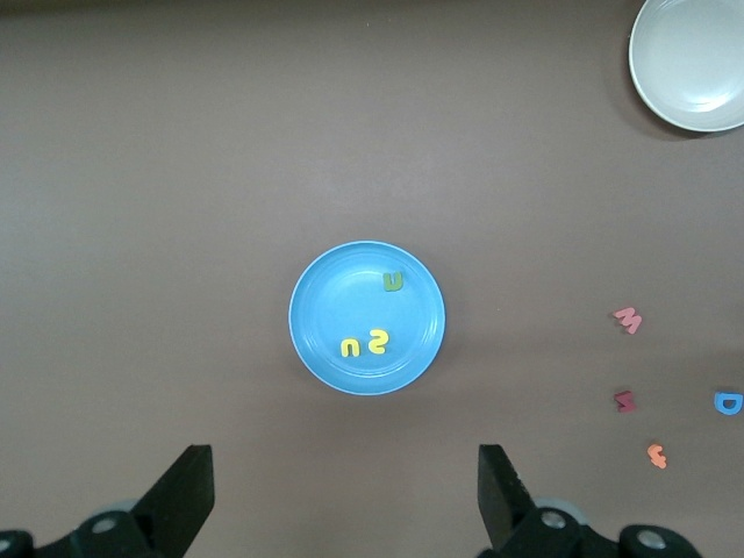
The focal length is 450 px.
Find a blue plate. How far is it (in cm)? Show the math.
Location: (365, 305)
Opposite edges: (288, 317), (444, 317)
Apparent size = 444 - 288 = 156 px
Real size ~ 19.7 cm
Distance from the camera = focal length * real size / apparent size = 450 * 19.7 / 156 = 56.8 cm
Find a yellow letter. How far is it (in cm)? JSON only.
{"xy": [378, 343], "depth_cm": 58.4}
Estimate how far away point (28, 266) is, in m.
0.599
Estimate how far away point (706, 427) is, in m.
0.593
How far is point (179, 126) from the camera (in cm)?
58.0
